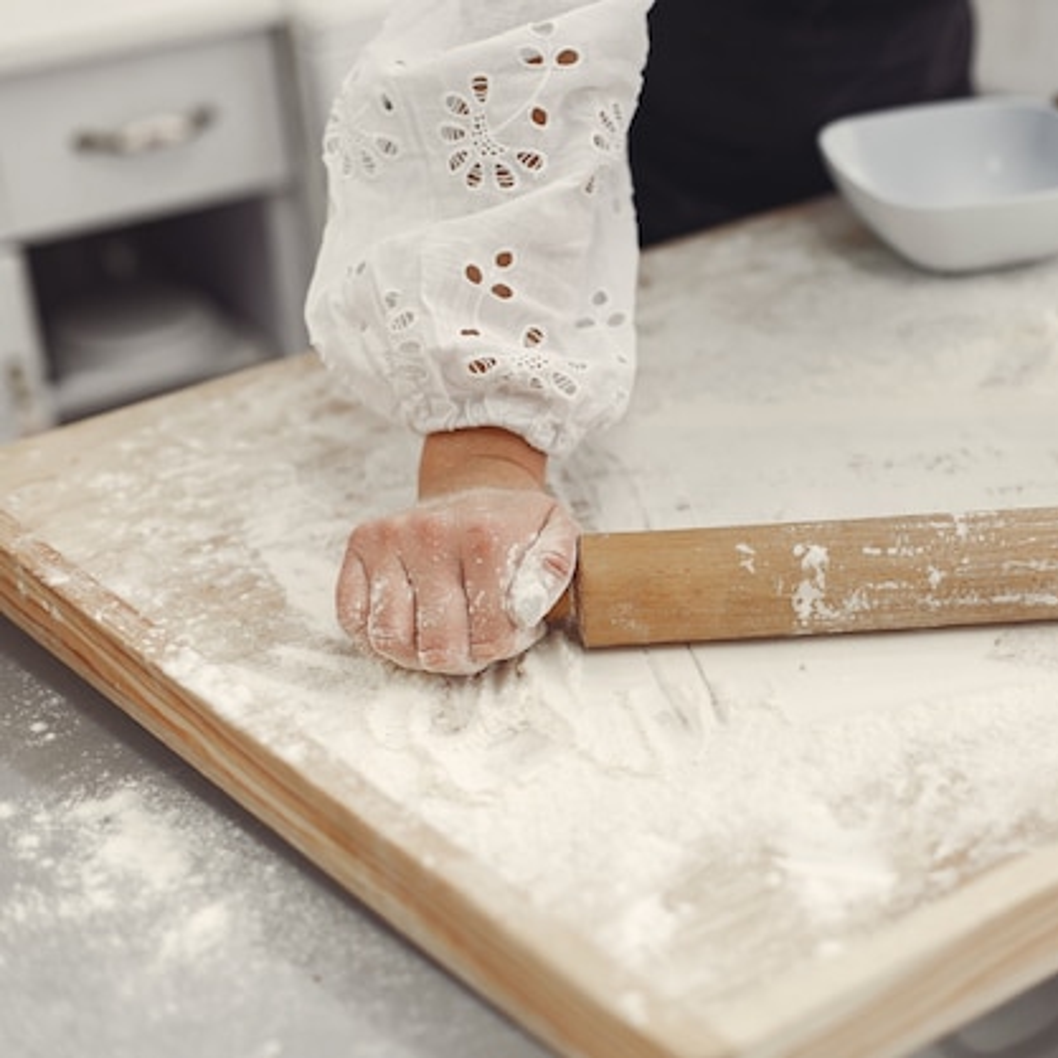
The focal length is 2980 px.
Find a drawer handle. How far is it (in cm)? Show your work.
Pixel: (145, 133)
Endpoints: (77, 148), (214, 117)
Size in pixels = √((214 − 77)² + (148 − 117)²) = 140 px
Physical size ≈ 10.2 cm
Distance from the camera = focal length × physical size ÷ size in pixels = 2980 × 10.2 ÷ 140 = 217.1 cm
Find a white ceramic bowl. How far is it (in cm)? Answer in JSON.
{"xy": [973, 178], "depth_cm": 177.2}
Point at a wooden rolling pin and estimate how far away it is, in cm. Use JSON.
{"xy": [904, 574], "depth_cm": 132.1}
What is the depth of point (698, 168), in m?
1.81
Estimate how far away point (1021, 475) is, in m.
1.46
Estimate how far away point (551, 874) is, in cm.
118.3
